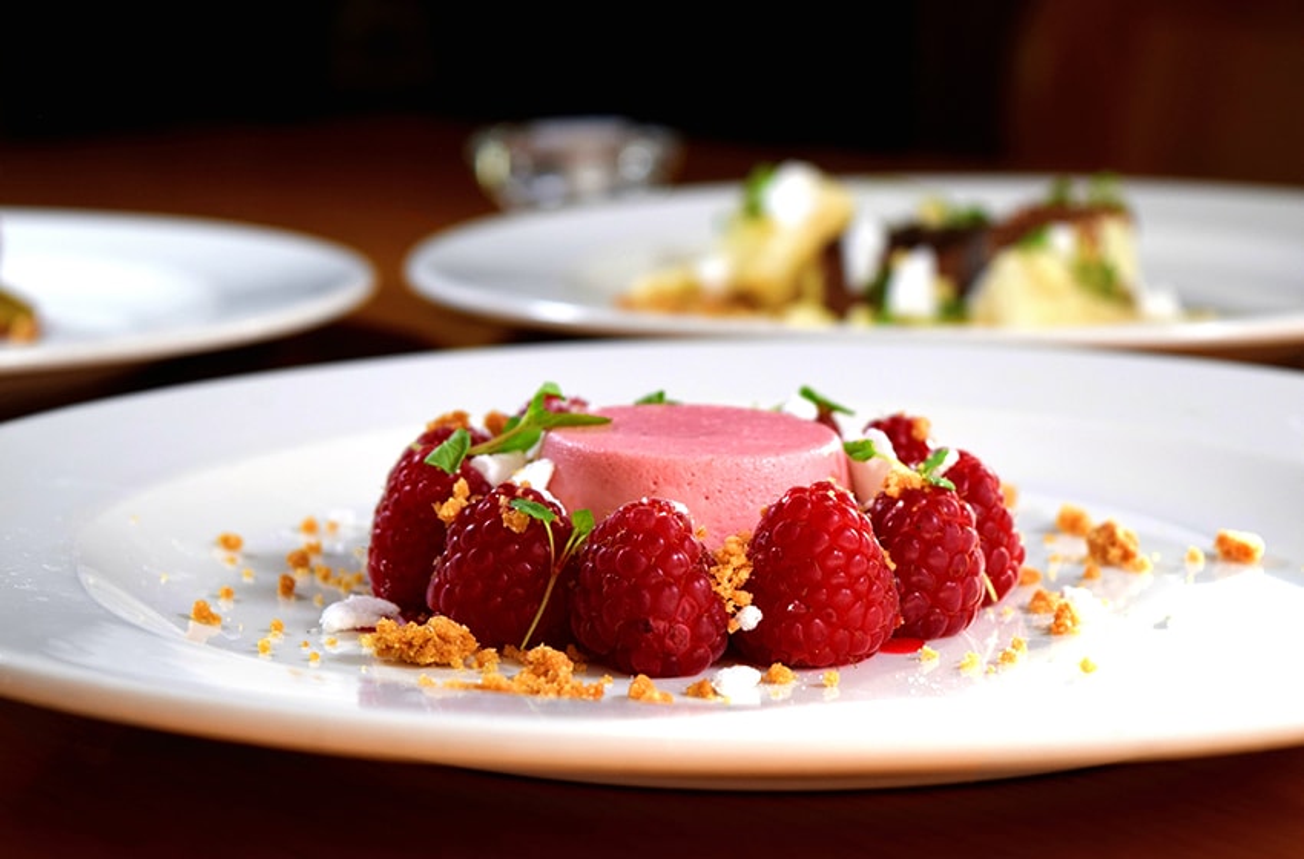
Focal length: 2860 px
I'd like the real length of the green herb sprig at x=513, y=431, please. No need to be exact.
1 inch
Distance of the pink mousse top from the lens? No need to be exact.
15 inches
distance camera the raspberry at x=413, y=520
No need to be exact.
15 inches
camera to the green herb sprig at x=513, y=431 distance pls
No need to be exact.
15 inches
Could you tell me how long the raspberry at x=413, y=520 is in the real world? No need to be exact.
1 inch
